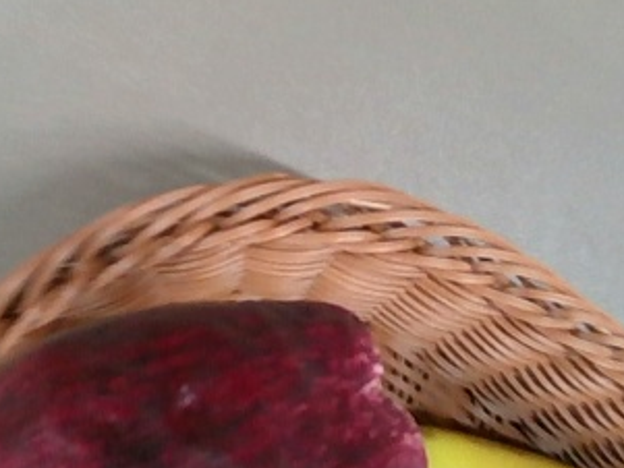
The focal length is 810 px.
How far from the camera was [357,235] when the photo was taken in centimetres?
21.0

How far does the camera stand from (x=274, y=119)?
26.7 cm

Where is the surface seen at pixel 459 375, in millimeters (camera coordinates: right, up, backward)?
(49, -48, -273)

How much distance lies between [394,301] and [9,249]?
122 mm

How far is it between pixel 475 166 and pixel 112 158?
12.5cm

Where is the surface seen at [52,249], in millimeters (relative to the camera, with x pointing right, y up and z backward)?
(-62, -4, -186)

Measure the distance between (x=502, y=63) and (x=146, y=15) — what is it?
0.403 ft

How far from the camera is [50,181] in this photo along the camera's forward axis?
251mm

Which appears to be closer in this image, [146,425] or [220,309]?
[146,425]

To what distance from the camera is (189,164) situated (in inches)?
10.30

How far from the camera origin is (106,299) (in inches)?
7.78

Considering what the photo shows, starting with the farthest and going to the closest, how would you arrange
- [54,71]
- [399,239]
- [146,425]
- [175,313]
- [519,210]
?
[519,210] → [54,71] → [399,239] → [175,313] → [146,425]

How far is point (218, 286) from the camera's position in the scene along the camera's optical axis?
22.2 centimetres

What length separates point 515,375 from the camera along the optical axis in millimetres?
263

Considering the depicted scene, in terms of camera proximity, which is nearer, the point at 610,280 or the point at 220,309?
the point at 220,309

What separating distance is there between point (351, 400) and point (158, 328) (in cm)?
3.3

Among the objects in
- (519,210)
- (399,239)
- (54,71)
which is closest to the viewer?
(399,239)

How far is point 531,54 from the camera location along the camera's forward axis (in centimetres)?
28.8

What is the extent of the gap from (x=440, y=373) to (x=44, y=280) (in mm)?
144

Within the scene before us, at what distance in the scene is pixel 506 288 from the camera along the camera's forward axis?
22.9cm

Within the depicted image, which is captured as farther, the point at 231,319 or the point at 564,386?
the point at 564,386

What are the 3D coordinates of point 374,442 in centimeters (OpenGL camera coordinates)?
(1.0, -3.4, -13.0)

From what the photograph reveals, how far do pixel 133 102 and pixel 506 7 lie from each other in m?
0.132
